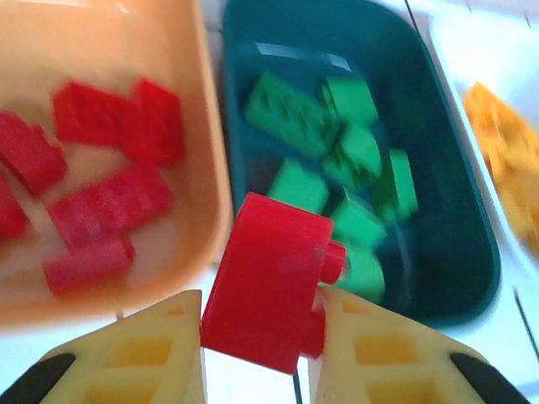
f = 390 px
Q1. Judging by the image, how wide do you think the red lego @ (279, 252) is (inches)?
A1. 0.8 in.

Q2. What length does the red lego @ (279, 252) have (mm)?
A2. 30 mm.

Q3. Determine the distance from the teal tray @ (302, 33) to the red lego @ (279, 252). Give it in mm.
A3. 275 mm.

